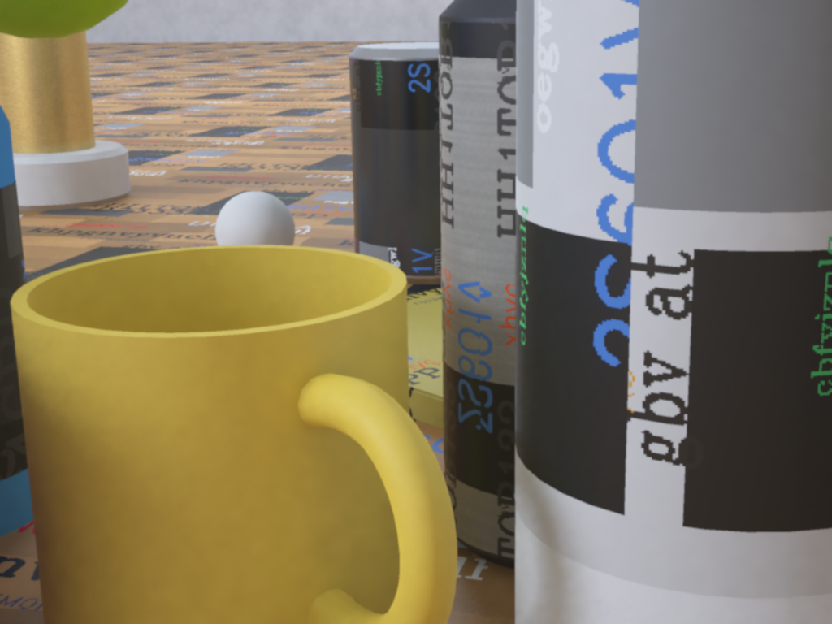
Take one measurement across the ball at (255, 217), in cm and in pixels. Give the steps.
Actual size ≈ 3.7 cm
Edge pixels: (218, 217), (293, 218)
Size in the image = √((293 - 218)² + (218 - 217)²) = 75 px
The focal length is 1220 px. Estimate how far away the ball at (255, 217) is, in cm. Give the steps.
Distance = focal length · actual size / size in the image = 1220 · 3.7 / 75 = 60.2 cm
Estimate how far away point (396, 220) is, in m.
0.574
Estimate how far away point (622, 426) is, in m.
0.199
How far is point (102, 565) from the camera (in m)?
0.231
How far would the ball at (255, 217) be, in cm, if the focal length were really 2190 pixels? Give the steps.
Distance = focal length · actual size / size in the image = 2190 · 3.7 / 75 = 108.0 cm
